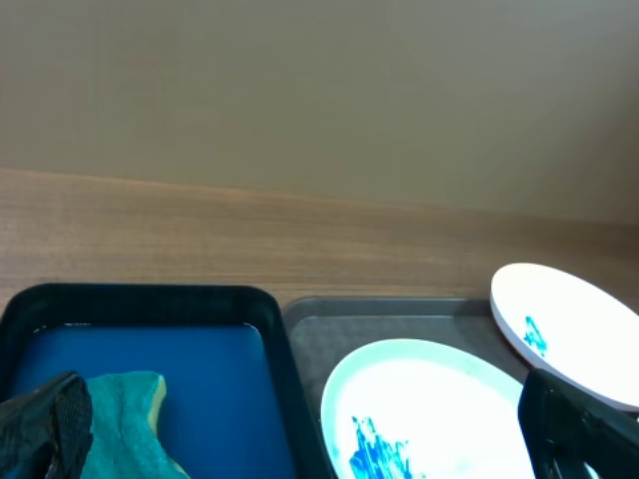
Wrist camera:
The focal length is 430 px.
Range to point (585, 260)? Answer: roughly 0.675 m
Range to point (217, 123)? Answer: roughly 0.568 m
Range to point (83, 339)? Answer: roughly 0.313 m
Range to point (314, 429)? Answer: roughly 0.261 m
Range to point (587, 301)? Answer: roughly 0.489 m
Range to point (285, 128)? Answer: roughly 0.597 m
